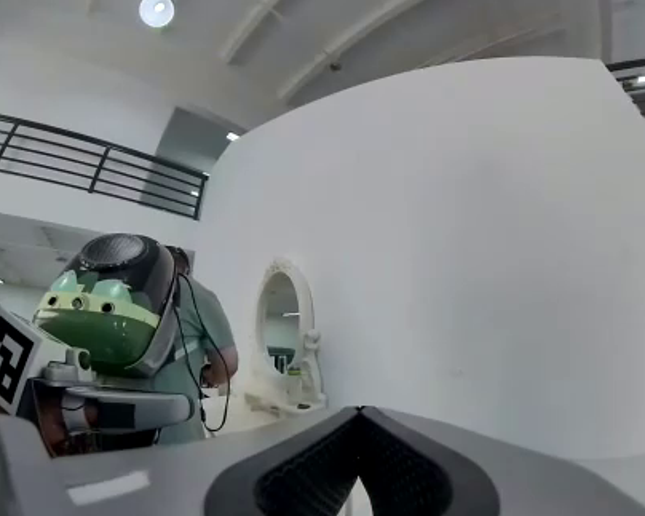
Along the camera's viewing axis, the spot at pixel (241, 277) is 183.6 cm out.
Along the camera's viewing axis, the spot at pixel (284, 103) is 524.0 cm out.
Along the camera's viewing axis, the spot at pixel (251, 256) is 177.5 cm out.
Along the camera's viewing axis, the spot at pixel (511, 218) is 58.3 cm out.
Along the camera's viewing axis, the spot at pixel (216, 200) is 294.1 cm out.
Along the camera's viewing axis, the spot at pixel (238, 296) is 180.9 cm out.
